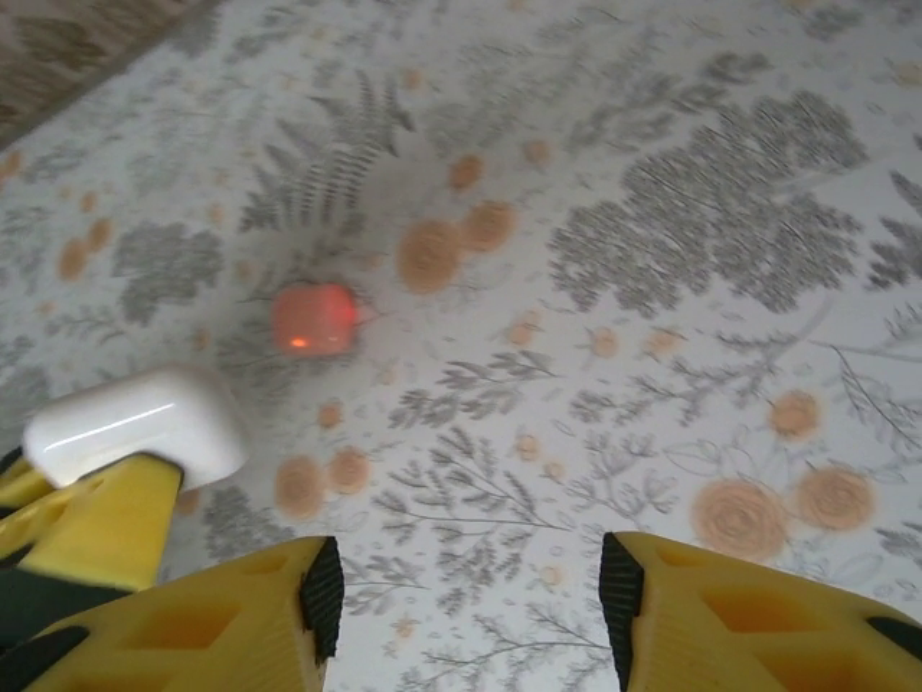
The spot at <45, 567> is 20.1 centimeters above the table.
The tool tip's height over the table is 20.9 centimeters.
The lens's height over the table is 29.7 centimeters.
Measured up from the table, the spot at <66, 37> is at 2.1 centimeters.
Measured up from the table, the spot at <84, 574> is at 19.3 centimeters.
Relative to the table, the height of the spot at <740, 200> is 0.0 centimeters.
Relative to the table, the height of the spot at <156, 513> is 17.9 centimeters.
